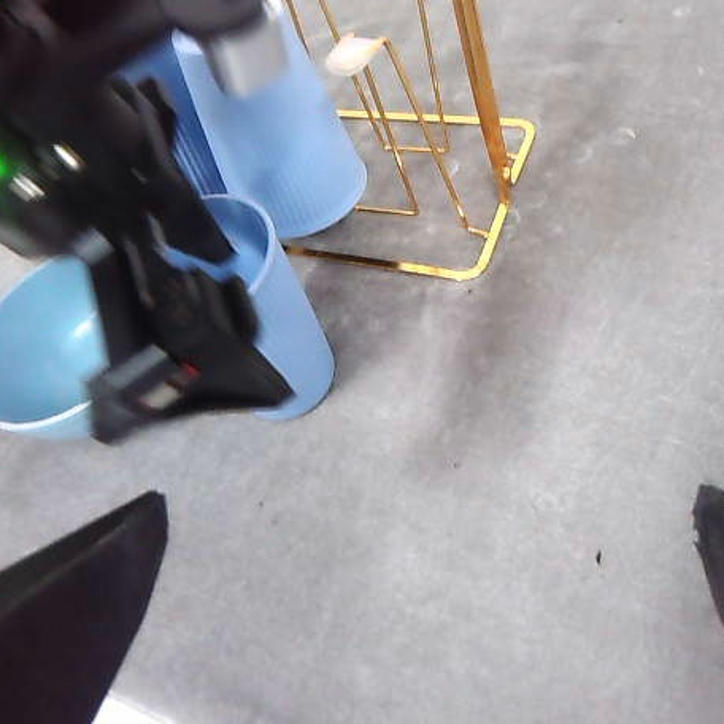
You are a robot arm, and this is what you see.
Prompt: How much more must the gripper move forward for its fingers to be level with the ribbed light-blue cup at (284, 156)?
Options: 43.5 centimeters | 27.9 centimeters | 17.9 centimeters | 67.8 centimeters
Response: 27.9 centimeters

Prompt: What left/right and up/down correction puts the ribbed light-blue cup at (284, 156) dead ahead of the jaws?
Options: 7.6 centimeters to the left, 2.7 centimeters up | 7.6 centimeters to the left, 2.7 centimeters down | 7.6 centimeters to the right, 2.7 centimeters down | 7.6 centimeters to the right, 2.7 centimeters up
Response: 7.6 centimeters to the left, 2.7 centimeters up

